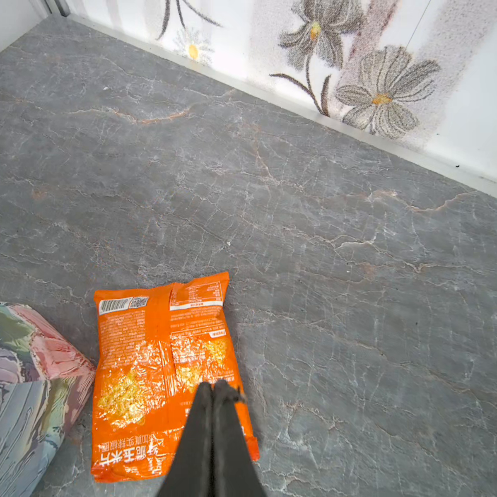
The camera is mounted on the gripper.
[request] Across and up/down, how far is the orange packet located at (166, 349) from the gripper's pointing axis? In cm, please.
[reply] 3.7 centimetres left / 10.7 centimetres down.
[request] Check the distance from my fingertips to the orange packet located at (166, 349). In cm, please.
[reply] 16.5 centimetres.
